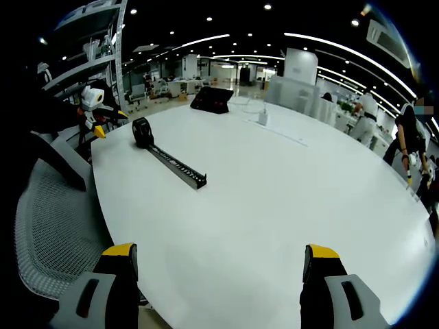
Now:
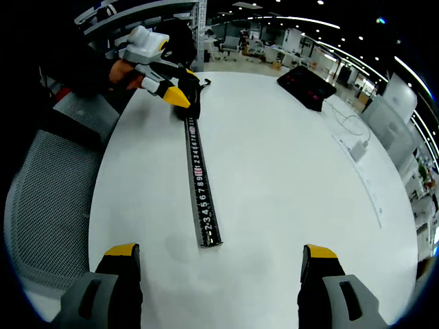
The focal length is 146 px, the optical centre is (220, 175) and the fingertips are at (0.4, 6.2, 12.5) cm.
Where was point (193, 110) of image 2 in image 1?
[145, 139]
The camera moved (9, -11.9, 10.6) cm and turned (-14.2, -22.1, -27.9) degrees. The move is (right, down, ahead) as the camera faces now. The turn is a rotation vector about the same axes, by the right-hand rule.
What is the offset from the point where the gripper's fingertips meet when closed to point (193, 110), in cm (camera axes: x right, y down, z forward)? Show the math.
Same point in image 1: (145, 139)
Lens distortion: too large to triangulate
Depth: about 27.6 cm
Right of the camera: about -5.6 cm
Down from the camera: about -13.5 cm
Offset = (right, down, depth) - fingertips = (-5.6, -13.5, 27.6) - (0.4, 6.2, 12.5) = (-6.0, -19.7, 15.1) cm
Would the fingertips close on that exact spot? no
